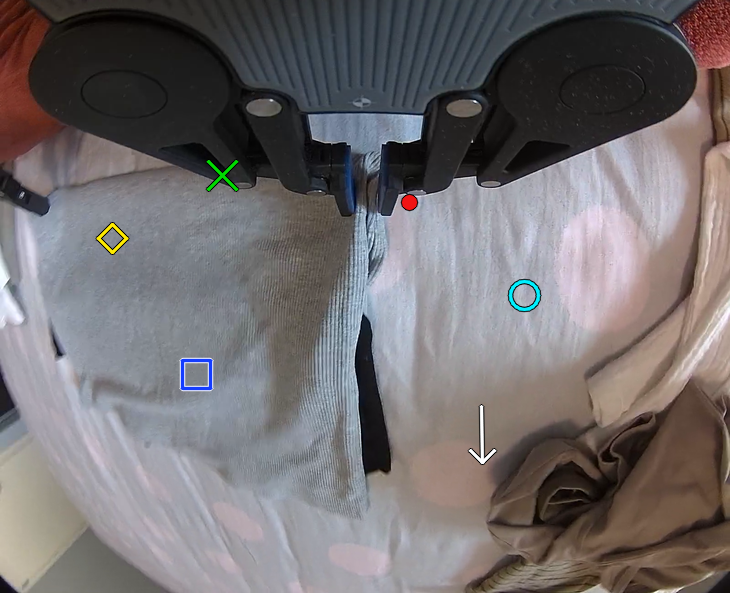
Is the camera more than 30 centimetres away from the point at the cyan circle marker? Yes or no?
No.
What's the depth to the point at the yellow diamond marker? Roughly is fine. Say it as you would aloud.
Twenty-three centimetres.
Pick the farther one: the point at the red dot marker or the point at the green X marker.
The point at the red dot marker.
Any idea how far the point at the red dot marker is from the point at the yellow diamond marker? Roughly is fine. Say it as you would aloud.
Twenty-four centimetres.
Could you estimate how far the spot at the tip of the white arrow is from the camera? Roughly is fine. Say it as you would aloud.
Twenty-one centimetres.
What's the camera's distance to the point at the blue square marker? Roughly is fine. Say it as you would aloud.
Twenty-three centimetres.
